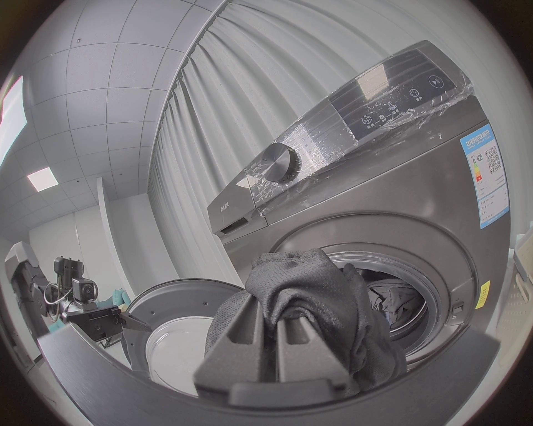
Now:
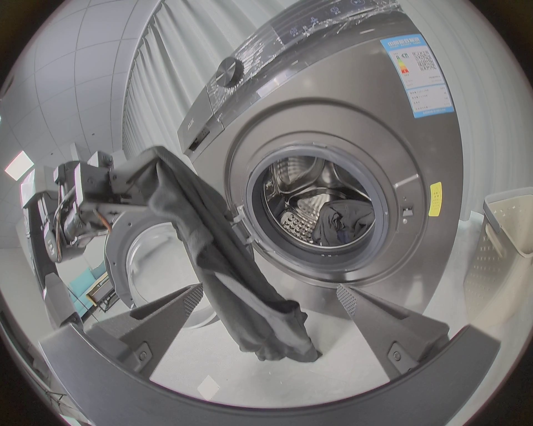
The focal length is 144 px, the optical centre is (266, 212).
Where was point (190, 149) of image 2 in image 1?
[222, 231]
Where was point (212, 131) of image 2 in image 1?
[251, 222]
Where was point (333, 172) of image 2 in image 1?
hidden
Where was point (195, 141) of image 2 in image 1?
[229, 226]
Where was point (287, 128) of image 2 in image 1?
[348, 238]
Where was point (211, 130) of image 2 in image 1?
[249, 220]
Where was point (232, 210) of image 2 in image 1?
hidden
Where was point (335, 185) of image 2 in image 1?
hidden
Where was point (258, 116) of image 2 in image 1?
[313, 221]
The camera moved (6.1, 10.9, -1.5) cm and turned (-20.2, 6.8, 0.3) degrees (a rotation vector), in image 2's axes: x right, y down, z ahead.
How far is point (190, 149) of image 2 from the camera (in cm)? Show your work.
Same point in image 1: (222, 231)
Lens distortion: too large to triangulate
Depth ≈ 37.3 cm
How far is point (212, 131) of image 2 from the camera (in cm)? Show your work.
Same point in image 1: (251, 222)
Lens distortion: too large to triangulate
Depth ≈ 29.6 cm
